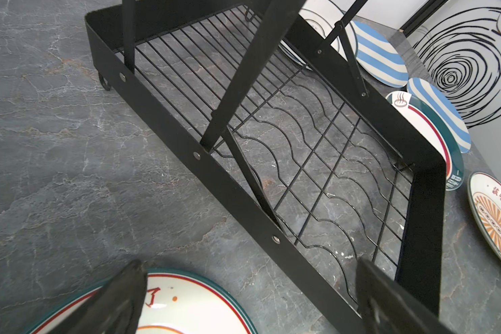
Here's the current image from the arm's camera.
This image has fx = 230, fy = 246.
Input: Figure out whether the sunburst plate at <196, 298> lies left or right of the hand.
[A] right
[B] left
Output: [B]
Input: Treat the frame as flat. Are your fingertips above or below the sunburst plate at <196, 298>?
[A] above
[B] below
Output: [A]
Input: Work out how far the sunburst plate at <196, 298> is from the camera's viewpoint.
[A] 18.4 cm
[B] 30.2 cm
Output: [A]
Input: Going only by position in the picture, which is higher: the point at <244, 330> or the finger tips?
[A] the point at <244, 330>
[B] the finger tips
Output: [B]
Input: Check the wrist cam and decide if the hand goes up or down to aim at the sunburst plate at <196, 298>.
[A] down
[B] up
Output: [A]
